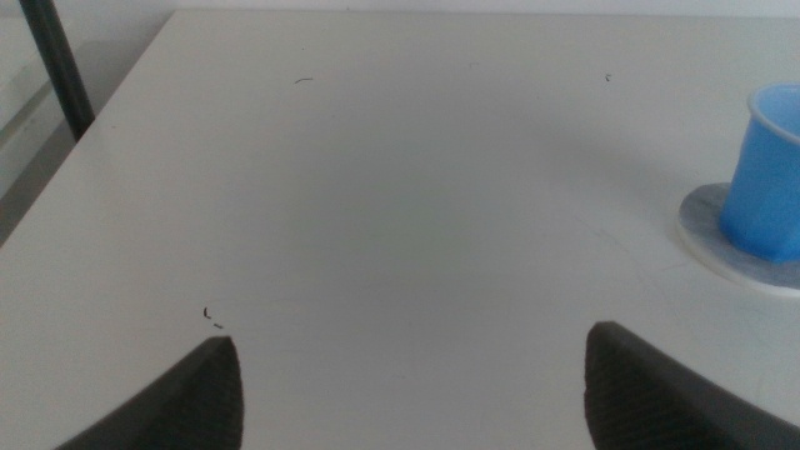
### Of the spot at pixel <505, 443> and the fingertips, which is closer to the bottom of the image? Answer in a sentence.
The spot at pixel <505, 443> is closer to the bottom edge than the fingertips.

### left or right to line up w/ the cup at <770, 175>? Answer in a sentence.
For alignment with the cup at <770, 175>, the direction of travel is right.

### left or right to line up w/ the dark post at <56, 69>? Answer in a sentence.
For alignment with the dark post at <56, 69>, the direction of travel is left.

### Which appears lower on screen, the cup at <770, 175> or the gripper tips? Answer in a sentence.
The gripper tips are lower in the 2D image.

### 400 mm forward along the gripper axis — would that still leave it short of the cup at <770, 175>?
Nope.

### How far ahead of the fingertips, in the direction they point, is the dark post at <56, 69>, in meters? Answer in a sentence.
The approach-axis offset between the TCP and the dark post at <56, 69> is 0.291 m.

